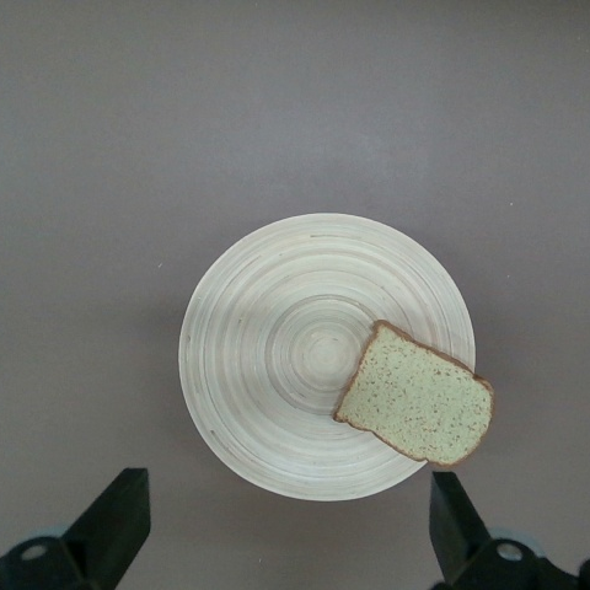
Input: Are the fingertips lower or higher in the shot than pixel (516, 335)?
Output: The fingertips are lower in the shot.
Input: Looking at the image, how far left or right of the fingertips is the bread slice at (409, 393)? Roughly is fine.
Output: In the left-right direction, the bread slice at (409, 393) is displaced from the claw by 4 inches right.
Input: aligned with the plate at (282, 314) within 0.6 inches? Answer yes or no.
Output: No
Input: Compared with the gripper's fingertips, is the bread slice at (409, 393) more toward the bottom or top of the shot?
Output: The bread slice at (409, 393) is nearer the top of the shot than the gripper's fingertips.
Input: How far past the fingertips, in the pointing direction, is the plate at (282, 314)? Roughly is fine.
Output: Only counting the approach direction, the plate at (282, 314) is forward of the fingertip plane by 13 inches.
